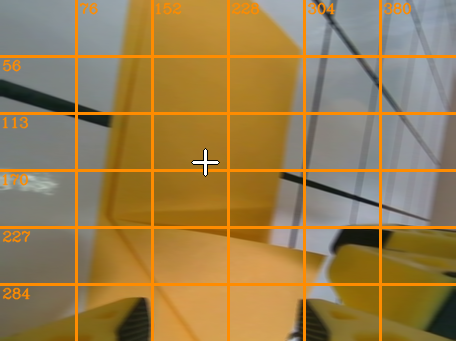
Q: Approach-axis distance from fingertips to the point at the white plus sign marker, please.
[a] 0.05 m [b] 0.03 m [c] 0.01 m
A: a
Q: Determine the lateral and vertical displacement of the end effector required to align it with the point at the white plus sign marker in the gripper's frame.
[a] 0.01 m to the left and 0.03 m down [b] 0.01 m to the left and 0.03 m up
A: b
